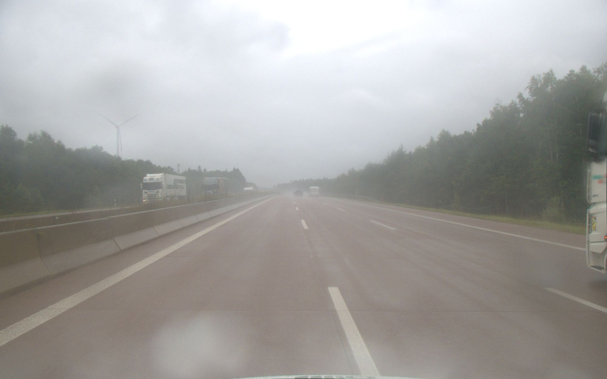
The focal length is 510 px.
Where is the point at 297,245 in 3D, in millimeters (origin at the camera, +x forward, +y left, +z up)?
(13701, 287, -1518)

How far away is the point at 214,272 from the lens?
9177mm

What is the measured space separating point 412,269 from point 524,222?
16897mm

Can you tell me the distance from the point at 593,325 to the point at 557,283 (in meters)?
2.73

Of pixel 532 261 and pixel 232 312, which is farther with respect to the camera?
pixel 532 261

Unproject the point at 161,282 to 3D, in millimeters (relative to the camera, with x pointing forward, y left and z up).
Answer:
(8191, 2363, -1471)

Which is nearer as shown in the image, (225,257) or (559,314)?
(559,314)

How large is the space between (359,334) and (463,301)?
2398mm

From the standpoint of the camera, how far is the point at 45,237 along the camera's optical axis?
8.55 m

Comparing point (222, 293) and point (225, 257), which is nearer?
point (222, 293)

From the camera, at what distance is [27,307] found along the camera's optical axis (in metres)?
6.42

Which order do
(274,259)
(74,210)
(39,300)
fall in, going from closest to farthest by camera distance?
(39,300) → (274,259) → (74,210)

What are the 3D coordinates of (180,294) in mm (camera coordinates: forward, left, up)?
(7103, 1782, -1441)

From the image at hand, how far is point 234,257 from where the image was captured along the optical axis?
11405mm

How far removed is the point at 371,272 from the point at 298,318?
3.57 m

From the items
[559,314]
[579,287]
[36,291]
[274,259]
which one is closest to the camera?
[559,314]

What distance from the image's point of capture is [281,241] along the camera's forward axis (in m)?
14.9

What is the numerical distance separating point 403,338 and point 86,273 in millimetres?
5917

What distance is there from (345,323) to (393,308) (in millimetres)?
993

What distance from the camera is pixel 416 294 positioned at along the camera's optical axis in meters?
7.45

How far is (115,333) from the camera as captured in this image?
17.6ft

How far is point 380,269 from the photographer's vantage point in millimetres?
9730

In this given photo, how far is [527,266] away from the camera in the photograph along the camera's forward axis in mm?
10589
